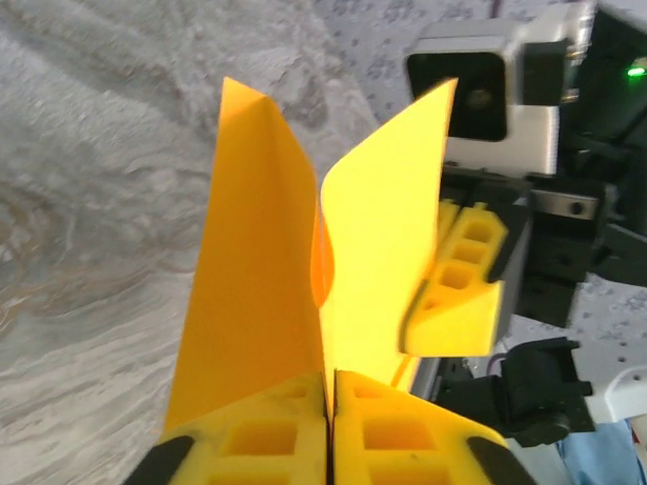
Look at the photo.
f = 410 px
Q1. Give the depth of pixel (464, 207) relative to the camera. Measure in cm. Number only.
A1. 17.2

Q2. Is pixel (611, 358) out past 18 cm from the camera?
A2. Yes

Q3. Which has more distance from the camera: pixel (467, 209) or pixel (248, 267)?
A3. pixel (467, 209)

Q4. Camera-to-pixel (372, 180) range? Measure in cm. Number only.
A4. 11.2

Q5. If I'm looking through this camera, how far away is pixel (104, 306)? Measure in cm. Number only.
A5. 21.5

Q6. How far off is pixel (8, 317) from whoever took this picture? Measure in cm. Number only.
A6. 18.0

